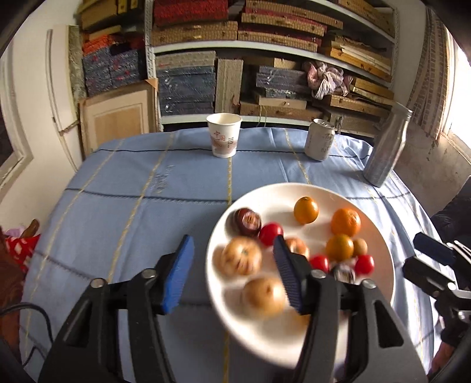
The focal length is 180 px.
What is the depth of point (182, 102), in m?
1.090
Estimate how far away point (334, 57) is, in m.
0.795
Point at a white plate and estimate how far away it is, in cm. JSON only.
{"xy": [277, 339], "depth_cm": 13.4}
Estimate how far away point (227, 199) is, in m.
0.299
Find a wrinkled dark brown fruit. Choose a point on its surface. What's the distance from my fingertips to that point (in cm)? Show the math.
Where the fingertips would meet: pixel (232, 241), depth ≈ 13.1 cm
Wrinkled dark brown fruit: pixel (247, 221), depth ≈ 22.1 cm
Forward = object depth - fingertip depth = 22.1 - 13.1 = 9.0 cm
Right of the fingertips ≈ 1.9 cm
Down from the fingertips ≈ -0.2 cm
Distance = √(forward² + right² + down²) = √(9.0² + 1.9² + (-0.2)²) = 9.2 cm
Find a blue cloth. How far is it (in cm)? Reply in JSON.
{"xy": [143, 192], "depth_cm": 30.2}
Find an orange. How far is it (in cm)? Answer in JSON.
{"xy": [346, 221], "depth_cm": 21.3}
